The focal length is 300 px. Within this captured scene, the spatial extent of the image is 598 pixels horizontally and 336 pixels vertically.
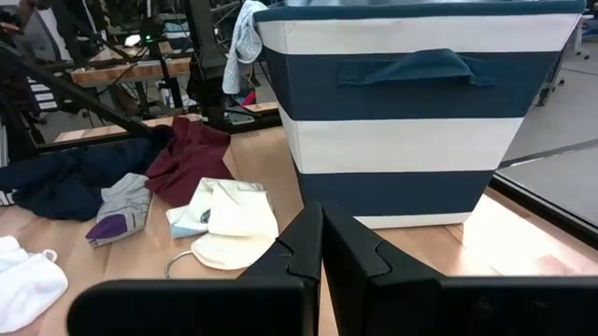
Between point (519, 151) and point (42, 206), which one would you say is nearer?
point (42, 206)

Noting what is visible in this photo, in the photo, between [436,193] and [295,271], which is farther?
[436,193]

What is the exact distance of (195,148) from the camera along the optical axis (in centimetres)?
53.3

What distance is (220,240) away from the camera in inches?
14.33

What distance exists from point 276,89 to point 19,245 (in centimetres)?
39.1

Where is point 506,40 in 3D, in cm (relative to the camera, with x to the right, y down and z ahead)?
(18.4, -11.2, 26.2)

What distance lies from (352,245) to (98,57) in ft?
6.536

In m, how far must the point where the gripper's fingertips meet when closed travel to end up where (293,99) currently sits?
0.197

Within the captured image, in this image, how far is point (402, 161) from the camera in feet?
1.081

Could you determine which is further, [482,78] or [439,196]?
[439,196]

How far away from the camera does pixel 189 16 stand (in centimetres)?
57.4

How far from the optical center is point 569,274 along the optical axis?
0.327 meters

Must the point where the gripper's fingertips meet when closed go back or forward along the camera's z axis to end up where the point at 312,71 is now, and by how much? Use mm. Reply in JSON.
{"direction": "forward", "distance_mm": 162}

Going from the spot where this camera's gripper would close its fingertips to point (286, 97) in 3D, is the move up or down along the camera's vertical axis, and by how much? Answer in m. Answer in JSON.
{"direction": "up", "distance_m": 0.087}

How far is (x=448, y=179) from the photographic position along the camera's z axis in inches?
13.66

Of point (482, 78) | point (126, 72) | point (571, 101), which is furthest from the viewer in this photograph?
point (571, 101)

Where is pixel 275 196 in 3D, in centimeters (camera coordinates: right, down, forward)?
(-3.2, 4.1, 46.4)

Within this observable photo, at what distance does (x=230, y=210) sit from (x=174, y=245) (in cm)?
8.3

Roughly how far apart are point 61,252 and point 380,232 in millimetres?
402

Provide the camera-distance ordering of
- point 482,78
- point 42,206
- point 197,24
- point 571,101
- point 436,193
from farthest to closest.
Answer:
point 571,101
point 197,24
point 42,206
point 436,193
point 482,78

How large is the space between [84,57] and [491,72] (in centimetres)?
191.1

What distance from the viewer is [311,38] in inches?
10.06

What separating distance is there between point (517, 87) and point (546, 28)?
0.169 ft

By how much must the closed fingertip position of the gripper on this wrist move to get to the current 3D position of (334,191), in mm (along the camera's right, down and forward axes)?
(33, 7, 242)

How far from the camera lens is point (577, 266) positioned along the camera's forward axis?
0.328 meters

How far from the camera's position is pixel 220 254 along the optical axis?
0.349m

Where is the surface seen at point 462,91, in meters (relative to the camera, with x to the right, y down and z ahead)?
(0.159, -0.074, 0.287)
